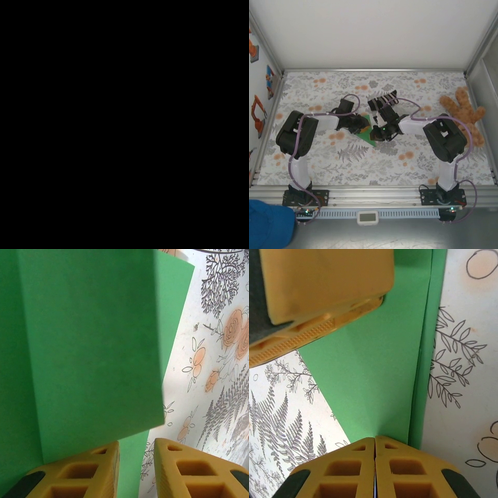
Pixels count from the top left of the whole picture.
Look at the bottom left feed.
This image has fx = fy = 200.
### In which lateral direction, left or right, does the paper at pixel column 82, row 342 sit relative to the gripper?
Left.

